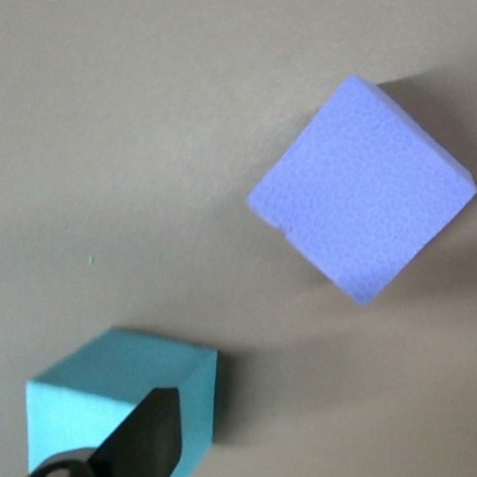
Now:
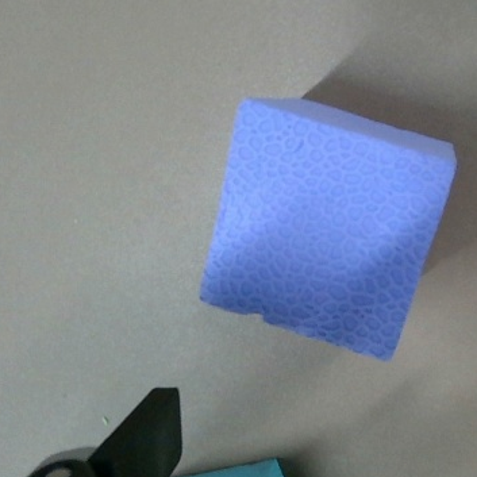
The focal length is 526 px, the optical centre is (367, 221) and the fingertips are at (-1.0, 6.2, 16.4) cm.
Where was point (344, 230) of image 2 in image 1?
[377, 200]
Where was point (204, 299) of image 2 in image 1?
[248, 202]
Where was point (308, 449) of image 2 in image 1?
[246, 354]
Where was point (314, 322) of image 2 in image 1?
[322, 254]
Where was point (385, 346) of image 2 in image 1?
[366, 294]
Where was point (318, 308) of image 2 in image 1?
[330, 246]
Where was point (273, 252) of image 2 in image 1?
[318, 191]
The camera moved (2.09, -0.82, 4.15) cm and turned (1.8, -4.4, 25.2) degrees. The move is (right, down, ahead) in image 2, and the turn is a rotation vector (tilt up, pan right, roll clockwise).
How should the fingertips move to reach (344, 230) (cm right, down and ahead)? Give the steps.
In image 1: (377, 200)
Lens distortion: small
Without the rotation = (377, 200) rotated by (-1.8, 4.4, -25.2) degrees = (410, 205)
Disparity in x = 410 - 344 = 66 px
Pixels from centre = 410 - 367 = 43 px
Depth = (focal length * move right - pixels from centre * move ahead) / disparity = (526 * 2.09 - 43 * 4.15) / 66 = (1099.34 - 178.45) / 66 = 920.89 / 66 = 14.0 cm
Right of the camera = (x - centre x) * depth / focal length = (344 - 367) * 14.0 / 526 = -0.6 cm
Down from the camera = (y - centre y) * depth / focal length = (230 - 221) * 14.0 / 526 = 0.2 cm
From the fingertips = (right, down, depth) - fingertips = (-0.6, 0.2, 14.0) - (-1.0, 6.2, 16.4) = (0.4, -6.0, -2.4) cm
Would the fingertips close on that exact spot? no
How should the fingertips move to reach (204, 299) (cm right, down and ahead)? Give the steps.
In image 1: (248, 202)
Lens distortion: small
Without the rotation = (248, 202) rotated by (-1.8, 4.4, -25.2) degrees = (295, 261)
Disparity in x = 295 - 204 = 91 px
Pixels from centre = 295 - 367 = -72 px
Depth = (focal length * move right - pixels from centre * move ahead) / disparity = (526 * 2.09 - (-72) * 4.15) / 91 = (1099.34 - (-298.8)) / 91 = 1398.14 / 91 = 15.4 cm
Right of the camera = (x - centre x) * depth / focal length = (204 - 367) * 15.4 / 526 = -4.8 cm
Down from the camera = (y - centre y) * depth / focal length = (299 - 221) * 15.4 / 526 = 2.3 cm
From the fingertips = (right, down, depth) - fingertips = (-4.8, 2.3, 15.4) - (-1.0, 6.2, 16.4) = (-3.8, -3.9, -1.0) cm
Would the fingertips close on that exact spot? no
